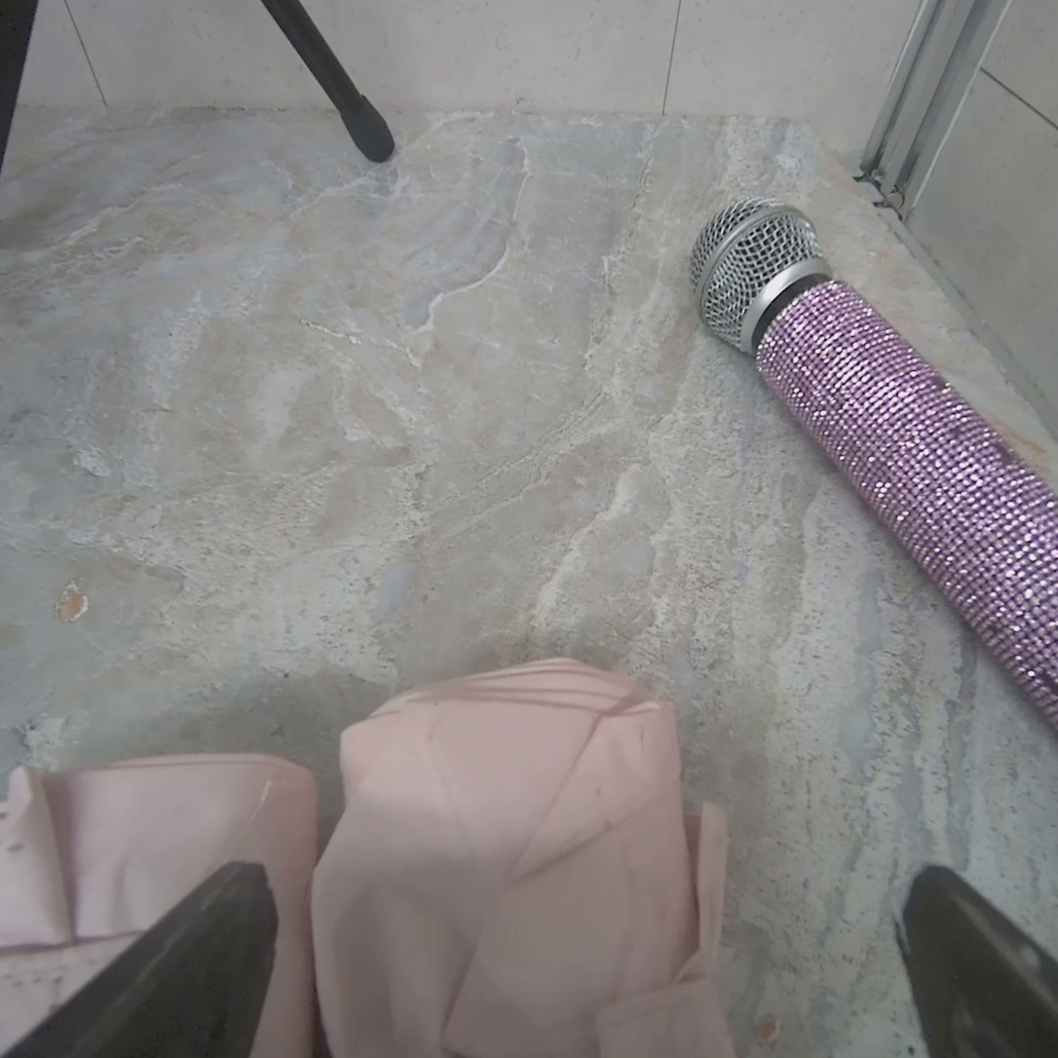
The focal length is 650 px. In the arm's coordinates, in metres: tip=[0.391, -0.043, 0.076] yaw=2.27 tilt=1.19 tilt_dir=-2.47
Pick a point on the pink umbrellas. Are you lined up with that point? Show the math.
Pink umbrellas: pixel (501, 840)
Spot straight below the gripper: (562, 972)
Offset right in the image ≈ -0.013 m
Offset up in the image ≈ 0.011 m
Image right, in the arm's axes = (cos(yaw), sin(yaw)) = (cos(2.27), sin(2.27)) = (-0.644, 0.765)
Image up, in the arm's axes = (-sin(yaw), cos(yaw)) = (-0.765, -0.644)
Move = offset right × image right + offset up × image up = -0.013 × (-0.644, 0.765) + 0.011 × (-0.765, -0.644) = (0.000, -0.017) m
Goal = tip + move = (0.391, -0.043) + (0.000, -0.017) = (0.391, -0.060) m
Length of the move = √(0.000² + (-0.017)²) = 0.017 m
Lined up (within 0.02 m)? 0.017 < 0.02, so yes
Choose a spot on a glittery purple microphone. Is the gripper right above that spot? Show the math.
Glittery purple microphone: pixel (988, 547)
Spot straight below the gripper: (562, 972)
Offset right in the image ≈ 0.114 m
Offset up in the image ≈ 0.089 m
Image right, in the arm's axes = (cos(yaw), sin(yaw)) = (cos(2.27), sin(2.27)) = (-0.644, 0.765)
Image up, in the arm's axes = (-sin(yaw), cos(yaw)) = (-0.765, -0.644)
Move = offset right × image right + offset up × image up = 0.114 × (-0.644, 0.765) + 0.089 × (-0.765, -0.644) = (-0.142, 0.030) m
Goal = tip + move = (0.391, -0.043) + (-0.142, 0.030) = (0.249, -0.013) m
Length of the move = √((-0.142)² + 0.030²) = 0.145 m
Lined up (within 0.02 m)? 0.145 ≥ 0.02, so no
